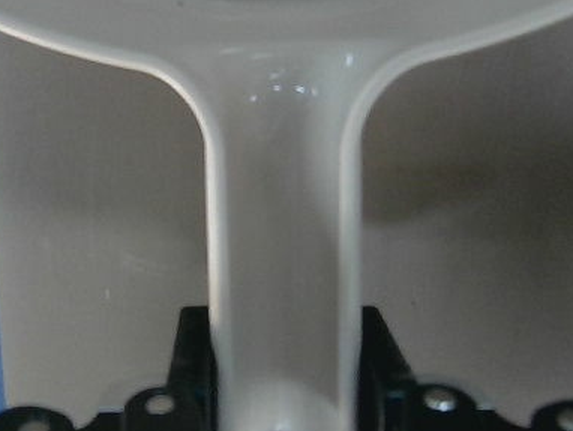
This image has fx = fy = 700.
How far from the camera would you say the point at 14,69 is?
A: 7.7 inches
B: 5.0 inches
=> A
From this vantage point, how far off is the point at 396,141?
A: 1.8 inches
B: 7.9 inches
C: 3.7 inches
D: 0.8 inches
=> B
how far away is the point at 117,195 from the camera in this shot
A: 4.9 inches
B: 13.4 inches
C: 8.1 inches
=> C
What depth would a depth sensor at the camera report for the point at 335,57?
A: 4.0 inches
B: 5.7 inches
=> B
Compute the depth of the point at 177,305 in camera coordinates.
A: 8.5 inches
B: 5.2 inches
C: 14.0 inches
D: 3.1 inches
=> A
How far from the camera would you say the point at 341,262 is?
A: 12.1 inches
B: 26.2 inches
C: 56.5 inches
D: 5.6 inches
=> D
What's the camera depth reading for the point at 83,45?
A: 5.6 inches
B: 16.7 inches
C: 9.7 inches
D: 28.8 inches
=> A
